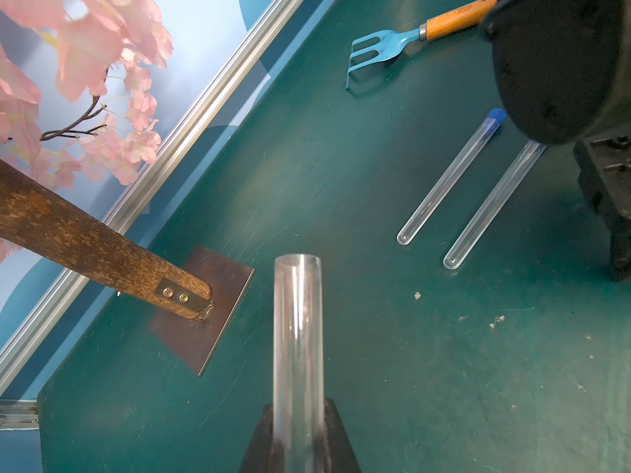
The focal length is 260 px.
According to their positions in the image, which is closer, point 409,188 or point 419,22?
point 409,188

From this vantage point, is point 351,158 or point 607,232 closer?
point 607,232

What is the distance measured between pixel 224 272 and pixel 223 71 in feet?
1.02

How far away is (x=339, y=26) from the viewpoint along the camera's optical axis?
1.706ft

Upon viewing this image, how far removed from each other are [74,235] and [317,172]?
0.27 m

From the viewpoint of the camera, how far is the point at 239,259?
0.35 meters

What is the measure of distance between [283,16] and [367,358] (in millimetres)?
518

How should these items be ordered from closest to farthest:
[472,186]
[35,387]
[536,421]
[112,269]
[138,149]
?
1. [536,421]
2. [112,269]
3. [472,186]
4. [138,149]
5. [35,387]

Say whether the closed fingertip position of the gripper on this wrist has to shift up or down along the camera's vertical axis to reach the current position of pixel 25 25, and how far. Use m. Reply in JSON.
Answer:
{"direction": "up", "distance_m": 0.128}

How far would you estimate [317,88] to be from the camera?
1.509ft

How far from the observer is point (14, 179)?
7.16 inches

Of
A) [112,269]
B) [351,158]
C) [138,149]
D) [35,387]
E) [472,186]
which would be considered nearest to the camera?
[112,269]

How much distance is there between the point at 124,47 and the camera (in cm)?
11.3

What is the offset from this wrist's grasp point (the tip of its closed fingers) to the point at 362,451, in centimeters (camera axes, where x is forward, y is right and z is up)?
(11.5, 4.5, -10.5)

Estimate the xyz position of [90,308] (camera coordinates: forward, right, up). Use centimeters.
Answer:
(42.9, -39.5, -11.9)

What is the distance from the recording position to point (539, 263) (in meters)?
0.22

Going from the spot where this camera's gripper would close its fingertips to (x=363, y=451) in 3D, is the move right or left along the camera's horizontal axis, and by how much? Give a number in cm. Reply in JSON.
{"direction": "right", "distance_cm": 4.5}

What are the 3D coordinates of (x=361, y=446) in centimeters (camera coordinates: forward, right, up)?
(20.8, 3.7, -16.0)

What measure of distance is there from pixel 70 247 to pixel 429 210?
0.33 m

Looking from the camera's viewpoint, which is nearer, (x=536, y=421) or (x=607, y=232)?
(x=536, y=421)

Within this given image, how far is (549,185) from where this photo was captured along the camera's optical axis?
0.25 metres

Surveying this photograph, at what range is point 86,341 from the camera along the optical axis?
0.41m

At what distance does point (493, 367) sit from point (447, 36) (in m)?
0.39

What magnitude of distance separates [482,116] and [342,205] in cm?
16.9

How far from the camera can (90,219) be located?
230mm

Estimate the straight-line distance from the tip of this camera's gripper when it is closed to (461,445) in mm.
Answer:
168

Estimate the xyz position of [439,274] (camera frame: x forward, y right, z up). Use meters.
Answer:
(0.248, 0.111, -0.033)
